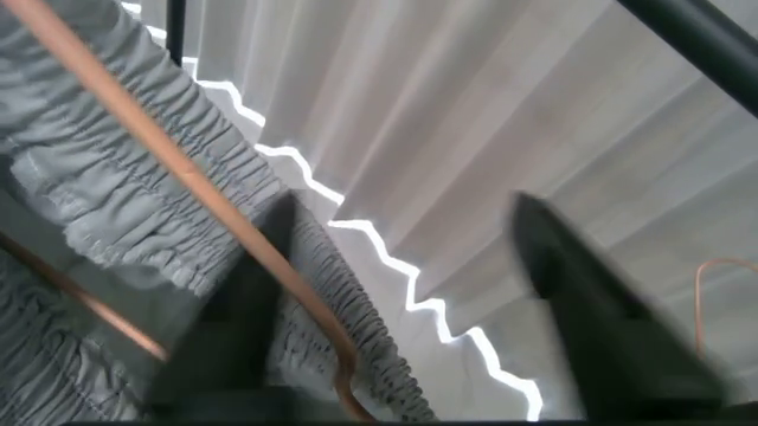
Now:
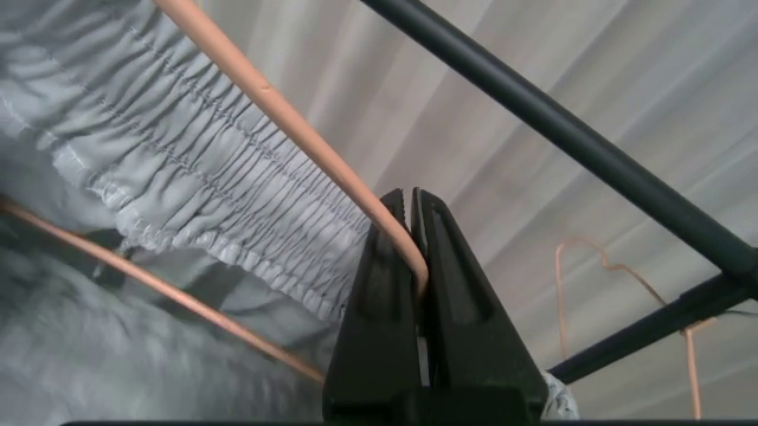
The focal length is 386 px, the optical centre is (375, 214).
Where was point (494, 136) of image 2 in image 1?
[618, 124]
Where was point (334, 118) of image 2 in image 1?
[435, 90]
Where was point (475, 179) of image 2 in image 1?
[586, 170]
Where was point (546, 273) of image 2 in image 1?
[653, 285]
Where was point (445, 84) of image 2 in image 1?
[569, 59]
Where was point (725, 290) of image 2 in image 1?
out of view
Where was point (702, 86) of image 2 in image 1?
out of view
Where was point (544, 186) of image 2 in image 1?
[671, 187]
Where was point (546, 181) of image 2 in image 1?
[675, 182]
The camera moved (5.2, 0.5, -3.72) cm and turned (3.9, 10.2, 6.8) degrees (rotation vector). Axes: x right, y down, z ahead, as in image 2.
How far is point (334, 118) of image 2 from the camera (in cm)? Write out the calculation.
Same point in image 1: (435, 90)
Lens distortion: small
Corrected for the turn = (435, 90) rotated by (-3.9, -10.2, -6.8) degrees = (352, 117)
Disparity in x = 352 − 334 = 18 px
Pixels from centre = 352 − 375 = -23 px
Depth = (focal length × move right − pixels from centre × move ahead) / disparity = (386 × 5.2 − (-23) × (-3.72)) / 18 = (2007.2 − 85.56) / 18 = 1921.64 / 18 = 106.8 cm
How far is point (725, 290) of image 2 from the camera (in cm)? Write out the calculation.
Same point in image 1: out of view, so can't triangulate
Estimated depth ≈ 29.0 cm
